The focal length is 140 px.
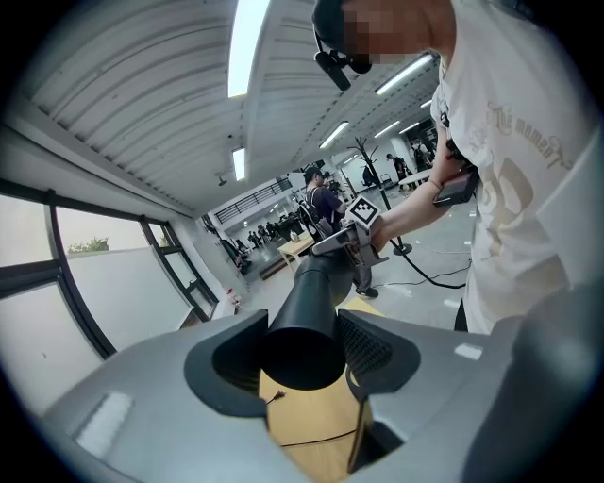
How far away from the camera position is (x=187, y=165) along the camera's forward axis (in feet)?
6.757

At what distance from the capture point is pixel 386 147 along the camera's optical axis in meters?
4.034

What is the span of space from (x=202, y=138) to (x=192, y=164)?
718 mm

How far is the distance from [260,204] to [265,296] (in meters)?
2.782

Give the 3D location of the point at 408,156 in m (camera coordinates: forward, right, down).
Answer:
(4.031, 3.877, -3.093)

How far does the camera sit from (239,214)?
412.8cm

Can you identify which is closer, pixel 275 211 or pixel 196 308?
pixel 196 308

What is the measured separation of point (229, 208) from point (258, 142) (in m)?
2.188

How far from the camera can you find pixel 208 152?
6.923ft

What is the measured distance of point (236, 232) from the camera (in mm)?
4282

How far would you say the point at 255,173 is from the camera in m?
3.772

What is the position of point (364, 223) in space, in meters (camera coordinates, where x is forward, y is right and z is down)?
(0.298, 0.139, -0.039)

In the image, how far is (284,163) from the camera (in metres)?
3.934

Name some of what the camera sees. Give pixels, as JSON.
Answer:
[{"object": "tube", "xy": [316, 302]}]

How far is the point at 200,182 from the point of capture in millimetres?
2997

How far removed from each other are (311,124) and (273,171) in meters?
1.670

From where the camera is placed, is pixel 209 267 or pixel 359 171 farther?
pixel 359 171

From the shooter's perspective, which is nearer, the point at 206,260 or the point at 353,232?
the point at 353,232
